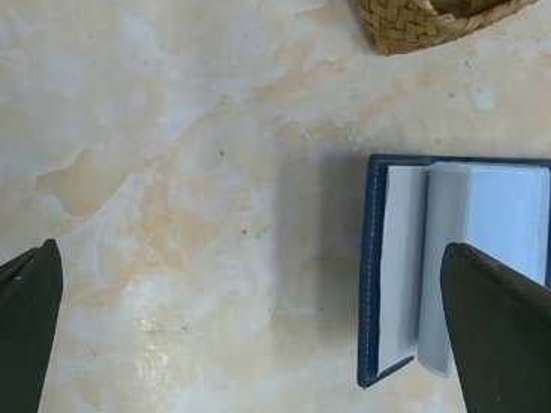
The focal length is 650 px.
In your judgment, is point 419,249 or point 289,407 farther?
point 289,407

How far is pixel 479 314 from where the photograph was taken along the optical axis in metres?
0.13

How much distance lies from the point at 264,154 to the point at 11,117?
0.401 ft

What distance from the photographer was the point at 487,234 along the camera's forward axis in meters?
0.35

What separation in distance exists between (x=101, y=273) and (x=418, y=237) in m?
0.15

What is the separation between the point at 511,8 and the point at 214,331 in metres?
0.21

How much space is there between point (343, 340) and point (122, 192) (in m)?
0.14

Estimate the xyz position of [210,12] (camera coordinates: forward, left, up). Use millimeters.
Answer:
(313, 32, 95)

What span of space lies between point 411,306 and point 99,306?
0.15 metres

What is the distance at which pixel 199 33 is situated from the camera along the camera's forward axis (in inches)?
12.31

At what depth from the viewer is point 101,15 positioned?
0.983 feet

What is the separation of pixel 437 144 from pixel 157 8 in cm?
16.3

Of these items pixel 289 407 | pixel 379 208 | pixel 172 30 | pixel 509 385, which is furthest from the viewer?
pixel 289 407

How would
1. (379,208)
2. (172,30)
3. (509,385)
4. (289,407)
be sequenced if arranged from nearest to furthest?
(509,385) < (379,208) < (172,30) < (289,407)

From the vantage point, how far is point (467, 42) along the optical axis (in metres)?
0.35

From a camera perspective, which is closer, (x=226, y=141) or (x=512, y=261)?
(x=226, y=141)

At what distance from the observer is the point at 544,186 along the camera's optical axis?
35.6cm

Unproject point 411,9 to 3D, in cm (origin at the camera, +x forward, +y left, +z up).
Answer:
(29.5, -6.2, 9.0)

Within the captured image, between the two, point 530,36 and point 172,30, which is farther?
point 530,36

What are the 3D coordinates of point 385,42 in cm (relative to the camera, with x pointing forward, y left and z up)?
(32.8, -5.6, 8.4)

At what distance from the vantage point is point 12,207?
29.7 centimetres

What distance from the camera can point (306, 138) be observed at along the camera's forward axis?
33.1cm

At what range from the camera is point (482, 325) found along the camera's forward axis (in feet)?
0.41
